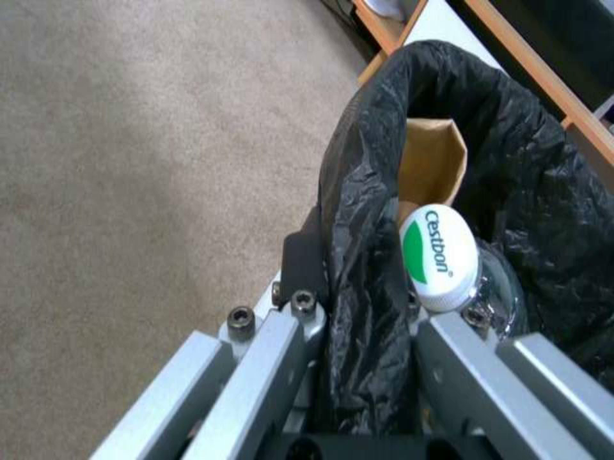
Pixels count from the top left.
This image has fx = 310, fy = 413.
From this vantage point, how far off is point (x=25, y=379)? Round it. Roughly 0.36 m from the viewpoint.
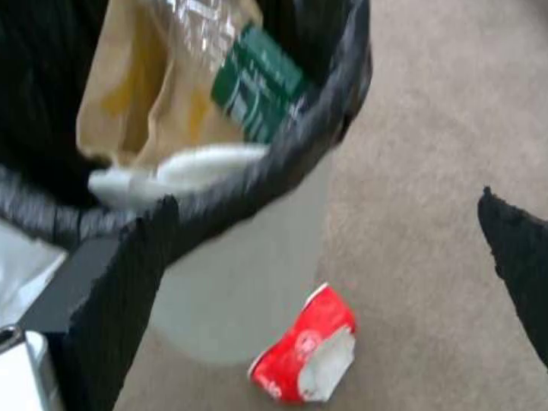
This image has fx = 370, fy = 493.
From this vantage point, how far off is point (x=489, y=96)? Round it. Roughly 0.91 m from the viewpoint.
